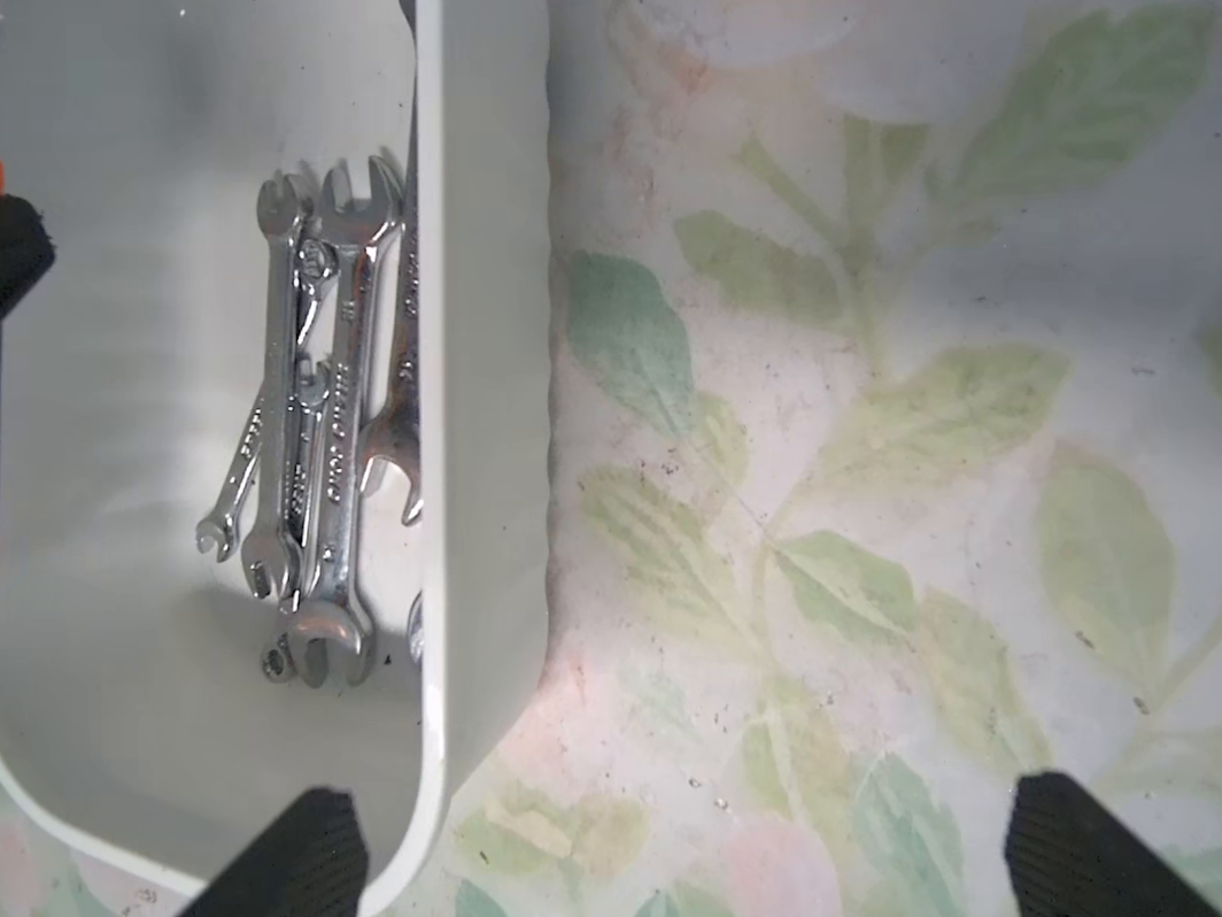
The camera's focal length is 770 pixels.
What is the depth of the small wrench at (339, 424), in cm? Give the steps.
Actual span ≈ 13.7 cm
Opposite edges: (324, 678), (354, 201)
Span in the image = √((354 − 324)² + (678 − 201)²) = 478 px
Depth = focal length × actual span / span in the image = 770 × 13.7 / 478 = 22.1 cm
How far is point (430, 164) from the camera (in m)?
0.147
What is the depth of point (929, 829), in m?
0.185
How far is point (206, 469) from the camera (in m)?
0.261
